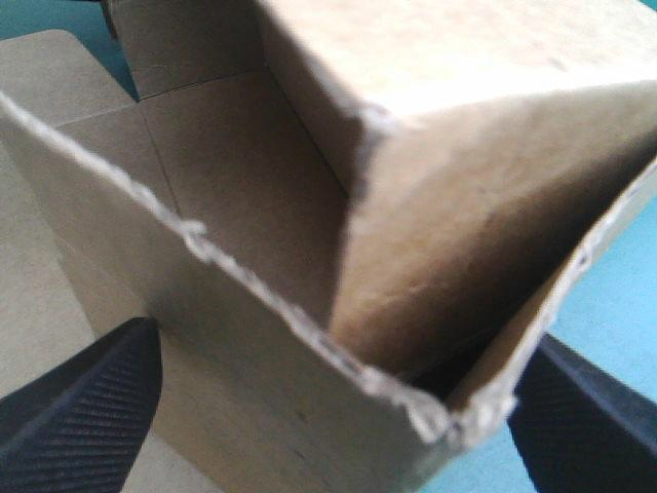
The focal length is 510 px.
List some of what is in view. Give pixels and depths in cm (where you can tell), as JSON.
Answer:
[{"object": "brown box", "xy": [247, 174]}, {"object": "teal-green cover", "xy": [616, 287], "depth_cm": 28.1}]

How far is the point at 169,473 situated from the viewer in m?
0.22

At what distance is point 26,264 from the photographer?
0.28 metres

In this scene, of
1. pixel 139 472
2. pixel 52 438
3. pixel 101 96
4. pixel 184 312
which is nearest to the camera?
pixel 52 438

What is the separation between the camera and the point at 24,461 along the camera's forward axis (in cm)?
7.0

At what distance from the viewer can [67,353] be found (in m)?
0.26

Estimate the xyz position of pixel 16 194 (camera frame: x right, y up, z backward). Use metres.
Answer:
(-0.189, 0.017, -0.311)

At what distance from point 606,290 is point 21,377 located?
0.30 meters

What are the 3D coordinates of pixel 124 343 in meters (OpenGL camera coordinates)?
(-0.041, -0.024, -0.103)

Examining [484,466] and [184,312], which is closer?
[184,312]

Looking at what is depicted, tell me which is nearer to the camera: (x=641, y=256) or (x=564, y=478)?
(x=564, y=478)

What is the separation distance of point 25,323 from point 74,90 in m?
0.18

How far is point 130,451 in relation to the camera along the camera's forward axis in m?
0.11

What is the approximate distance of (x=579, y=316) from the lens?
27.0 cm

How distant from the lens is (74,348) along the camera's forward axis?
257 millimetres

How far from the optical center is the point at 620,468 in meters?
0.08

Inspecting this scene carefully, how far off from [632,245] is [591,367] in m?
0.23

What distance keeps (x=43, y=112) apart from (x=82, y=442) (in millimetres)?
321
